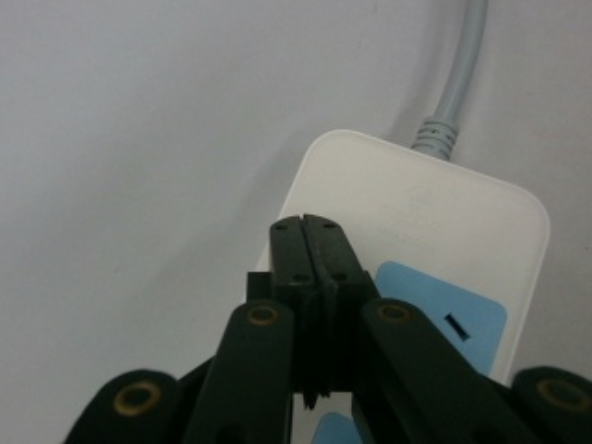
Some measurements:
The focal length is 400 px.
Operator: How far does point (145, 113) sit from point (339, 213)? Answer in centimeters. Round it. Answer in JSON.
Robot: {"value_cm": 10}
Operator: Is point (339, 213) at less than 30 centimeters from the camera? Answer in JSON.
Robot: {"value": true}
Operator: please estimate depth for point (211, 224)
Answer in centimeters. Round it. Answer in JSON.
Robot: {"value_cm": 15}
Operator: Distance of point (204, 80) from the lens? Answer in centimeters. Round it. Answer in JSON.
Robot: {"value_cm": 16}
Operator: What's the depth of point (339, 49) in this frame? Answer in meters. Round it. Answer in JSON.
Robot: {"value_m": 0.16}
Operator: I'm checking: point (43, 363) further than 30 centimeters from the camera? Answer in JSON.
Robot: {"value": false}
